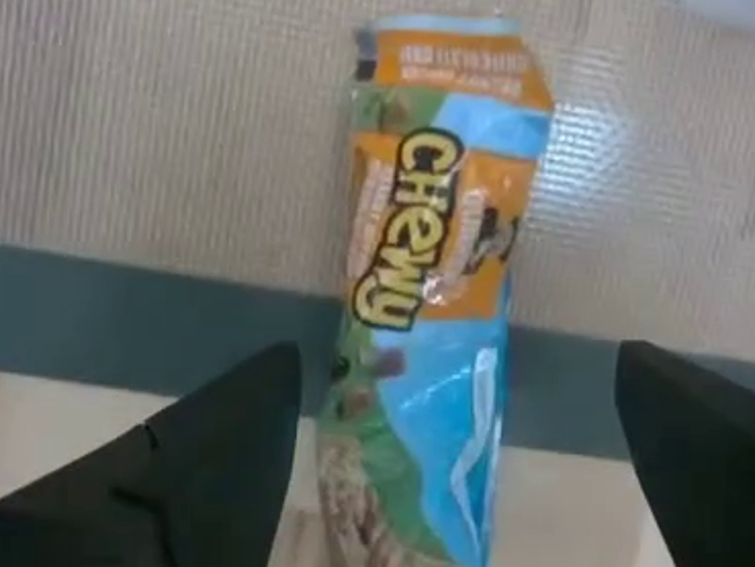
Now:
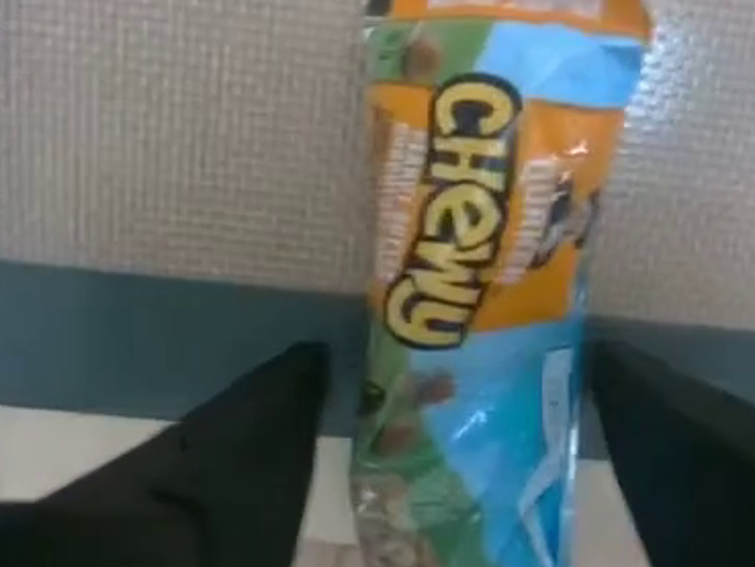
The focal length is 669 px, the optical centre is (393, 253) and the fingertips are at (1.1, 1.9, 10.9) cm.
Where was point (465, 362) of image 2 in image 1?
[413, 344]
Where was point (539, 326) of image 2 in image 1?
[470, 321]
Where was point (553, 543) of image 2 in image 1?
[478, 513]
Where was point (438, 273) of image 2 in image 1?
[396, 271]
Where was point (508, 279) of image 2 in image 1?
[447, 279]
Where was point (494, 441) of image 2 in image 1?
[433, 418]
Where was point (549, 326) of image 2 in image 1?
[478, 322]
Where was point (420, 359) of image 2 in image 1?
[379, 338]
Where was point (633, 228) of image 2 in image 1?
[545, 257]
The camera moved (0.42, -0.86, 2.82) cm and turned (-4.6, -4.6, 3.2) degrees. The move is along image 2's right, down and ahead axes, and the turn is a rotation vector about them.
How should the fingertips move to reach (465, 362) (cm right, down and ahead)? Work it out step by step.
Match in image 1: (413, 344)
Lens distortion: small
Without the rotation = (413, 344) rotated by (4.6, 4.6, -3.2) degrees = (470, 287)
Shift in y = 287 - 362 = -75 px
Pixels from centre = 287 - 253 = 34 px
Depth = (focal length * move down - pixels from centre * move ahead) / shift = (669 * (-0.86) - 34 * 2.82) / (-75) = (-575.34 - 95.88) / (-75) = -671.22 / (-75) = 8.9 cm
Right of the camera = (x - centre x) * depth / focal length = (465 - 393) * 8.9 / 669 = 1.0 cm
Down from the camera = (y - centre y) * depth / focal length = (362 - 253) * 8.9 / 669 = 1.5 cm
Offset = (right, down, depth) - fingertips = (1.0, 1.5, 8.9) - (1.1, 1.9, 10.9) = (-0.1, -0.4, -2.0) cm
Is that point where the fingertips would close? maybe
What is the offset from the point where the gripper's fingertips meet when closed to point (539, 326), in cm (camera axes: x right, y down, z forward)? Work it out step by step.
Match in image 1: (470, 321)
Lens distortion: small
Without the rotation = (470, 321) rotated by (4.6, 4.6, -3.2) degrees = (527, 262)
Shift in y = 262 - 326 = -64 px
Pixels from centre = 262 - 253 = 9 px
Depth = (focal length * move down - pixels from centre * move ahead) / shift = (669 * (-0.86) - 9 * 2.82) / (-64) = (-575.34 - 25.38) / (-64) = -600.72 / (-64) = 9.4 cm
Right of the camera = (x - centre x) * depth / focal length = (539 - 393) * 9.4 / 669 = 2.1 cm
Down from the camera = (y - centre y) * depth / focal length = (326 - 253) * 9.4 / 669 = 1.0 cm
Offset = (right, down, depth) - fingertips = (2.1, 1.0, 9.4) - (1.1, 1.9, 10.9) = (1.0, -0.9, -1.5) cm
Is that point where the fingertips would close? maybe
